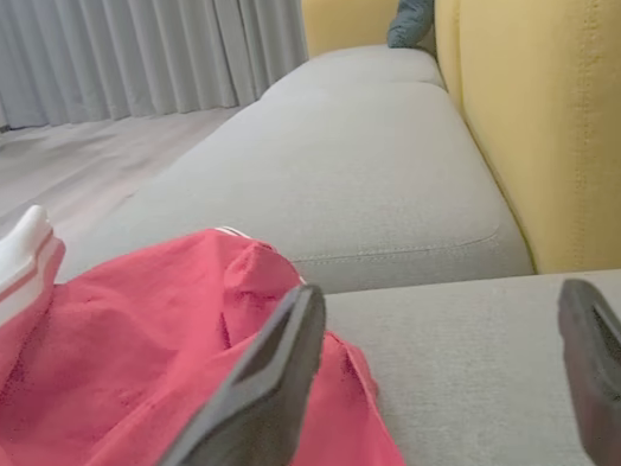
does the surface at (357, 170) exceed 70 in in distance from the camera No.
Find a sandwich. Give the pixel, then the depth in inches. Can't see any sandwich.
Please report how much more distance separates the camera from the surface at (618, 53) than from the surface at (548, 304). 3.2 in.
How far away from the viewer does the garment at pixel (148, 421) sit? 10.7 in.
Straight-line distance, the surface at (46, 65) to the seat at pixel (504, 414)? 168.9 in.
